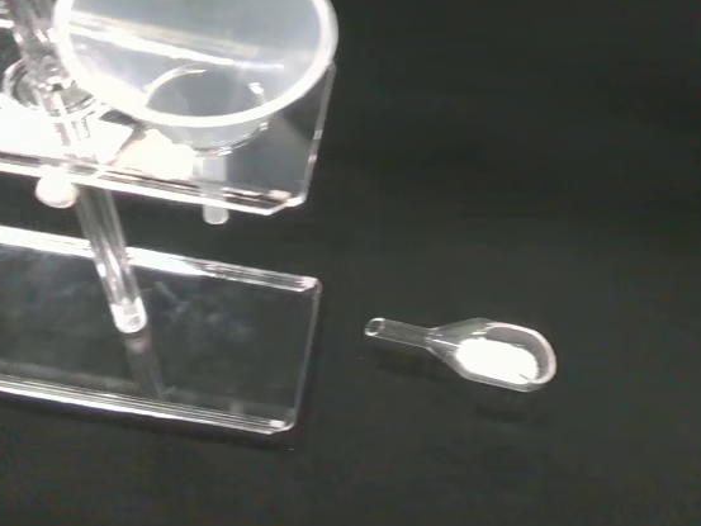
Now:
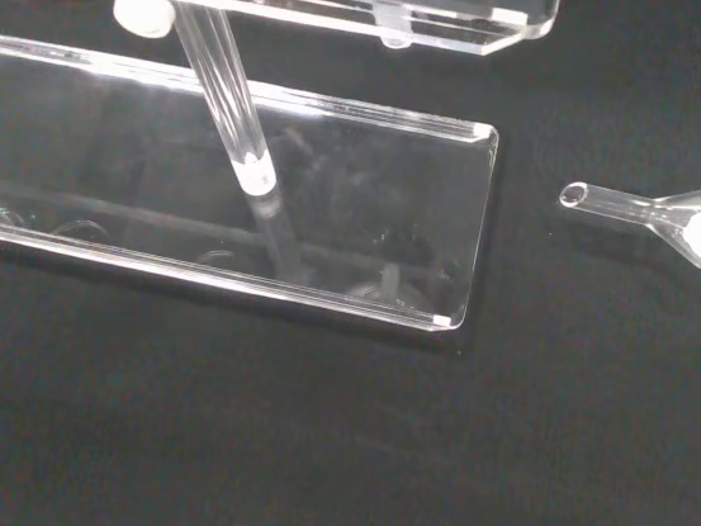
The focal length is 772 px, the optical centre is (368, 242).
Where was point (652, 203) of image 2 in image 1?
[429, 331]
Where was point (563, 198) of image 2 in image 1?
[367, 329]
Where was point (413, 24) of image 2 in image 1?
[227, 198]
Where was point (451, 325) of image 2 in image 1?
[284, 426]
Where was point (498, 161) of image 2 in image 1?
[321, 304]
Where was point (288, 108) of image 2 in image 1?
[158, 267]
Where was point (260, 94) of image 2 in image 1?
[136, 256]
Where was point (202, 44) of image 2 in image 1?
[93, 216]
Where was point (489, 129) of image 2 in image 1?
[314, 281]
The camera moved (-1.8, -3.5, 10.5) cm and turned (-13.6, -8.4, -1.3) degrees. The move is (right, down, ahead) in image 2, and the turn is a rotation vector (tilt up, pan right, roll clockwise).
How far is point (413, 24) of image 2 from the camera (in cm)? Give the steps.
Match in image 1: (227, 198)
Lens distortion: small
Corrected for the turn = (227, 198) rotated by (13.6, 8.4, 1.3) degrees = (342, 8)
Disparity in x = 342 - 413 = -71 px
Pixels from centre = 342 - 368 = -26 px
Depth = (focal length * move right - pixels from centre * move ahead) / disparity = (772 * (-1.8) - (-26) * 10.5) / (-71) = (-1389.6 - (-273)) / (-71) = -1116.6 / (-71) = 15.7 cm
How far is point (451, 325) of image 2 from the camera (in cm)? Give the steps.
Match in image 1: (284, 426)
Lens distortion: small
Corrected for the turn = (284, 426) rotated by (13.6, 8.4, 1.3) degrees = (397, 238)
Disparity in y = 238 - 325 = -87 px
Pixels from centre = 238 - 242 = -4 px
Depth = (focal length * move down - pixels from centre * move ahead) / disparity = (772 * (-3.5) - (-4) * 10.5) / (-87) = (-2702 - (-42)) / (-87) = -2660 / (-87) = 30.6 cm
